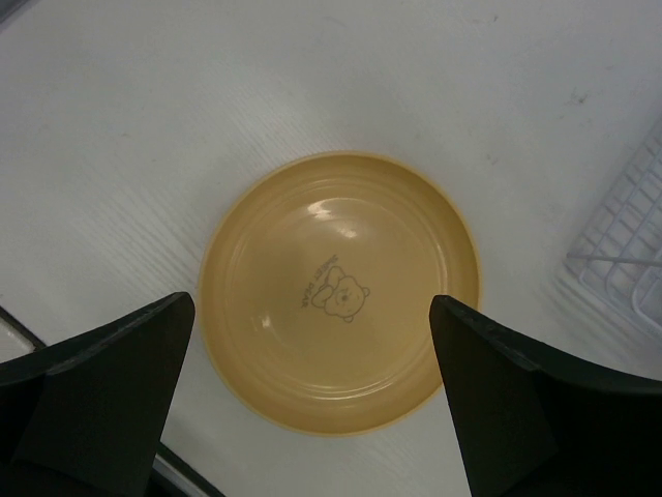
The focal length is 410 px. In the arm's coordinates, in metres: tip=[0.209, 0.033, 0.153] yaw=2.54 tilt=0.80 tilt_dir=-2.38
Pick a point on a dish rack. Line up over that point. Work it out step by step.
Dish rack: at (626, 242)
Spot straight below the gripper: (278, 258)
Gap right in the picture ≈ 0.290 m
Gap up in the picture ≈ 0.007 m
Picture right, in the arm's axes = (cos(yaw), sin(yaw)) = (cos(2.54), sin(2.54)) = (-0.824, 0.566)
Picture up, in the arm's axes = (-sin(yaw), cos(yaw)) = (-0.566, -0.824)
Move = gap right × picture right + gap up × picture up = 0.290 × (-0.824, 0.566) + 0.007 × (-0.566, -0.824) = (-0.243, 0.158) m
New position = tip + move = (0.209, 0.033) + (-0.243, 0.158) = (-0.034, 0.191) m
Length of the move = √((-0.243)² + 0.158²) = 0.290 m
Lined up before moving (within 0.02 m)? 0.290 ≥ 0.02, so no
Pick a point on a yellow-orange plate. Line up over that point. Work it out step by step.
Yellow-orange plate: at (340, 294)
Spot straight below the gripper: (278, 258)
Gap right in the picture ≈ 0.044 m
Gap up in the picture ≈ -0.028 m
Picture right, in the arm's axes = (cos(yaw), sin(yaw)) = (cos(2.54), sin(2.54)) = (-0.824, 0.566)
Picture up, in the arm's axes = (-sin(yaw), cos(yaw)) = (-0.566, -0.824)
Move = gap right × picture right + gap up × picture up = 0.044 × (-0.824, 0.566) + (-0.028) × (-0.566, -0.824) = (-0.020, 0.048) m
New position = tip + move = (0.209, 0.033) + (-0.020, 0.048) = (0.189, 0.081) m
Length of the move = √((-0.020)² + 0.048²) = 0.052 m
Lined up before moving (within 0.02 m)? 0.052 ≥ 0.02, so no
